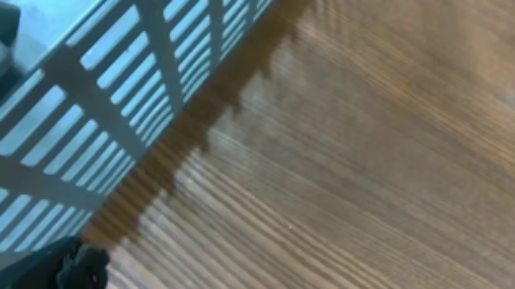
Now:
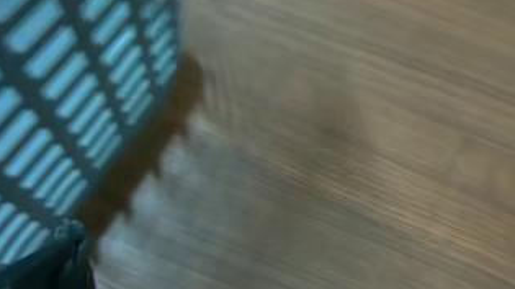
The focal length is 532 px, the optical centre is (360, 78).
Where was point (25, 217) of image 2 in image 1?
[167, 99]
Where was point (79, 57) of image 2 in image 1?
out of view
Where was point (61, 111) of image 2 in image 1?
out of view
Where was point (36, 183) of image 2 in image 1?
[185, 70]
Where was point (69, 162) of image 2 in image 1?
[208, 52]
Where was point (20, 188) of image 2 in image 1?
[175, 70]
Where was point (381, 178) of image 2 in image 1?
[482, 110]
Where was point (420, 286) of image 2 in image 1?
[510, 219]
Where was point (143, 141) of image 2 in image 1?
[255, 40]
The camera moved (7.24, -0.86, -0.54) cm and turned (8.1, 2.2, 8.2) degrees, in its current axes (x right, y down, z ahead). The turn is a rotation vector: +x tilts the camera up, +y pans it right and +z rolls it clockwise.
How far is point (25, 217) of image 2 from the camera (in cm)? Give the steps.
In image 1: (167, 99)
Lens distortion: small
With the camera's turn undone = (167, 99) rotated by (-8.1, -2.2, -8.2) degrees = (150, 206)
Disparity in x = 150 - 25 = 125 px
Pixels from centre = 150 - 360 = -210 px
Depth = (focal length * move right - pixels from centre * move ahead) / disparity = (532 * 7.24 - (-210) * (-0.54)) / 125 = (3851.68 - 113.4) / 125 = 3738.28 / 125 = 29.9 cm
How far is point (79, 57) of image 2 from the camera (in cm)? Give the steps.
In image 1: out of view, so can't triangulate
Depth by eye: about 26.1 cm
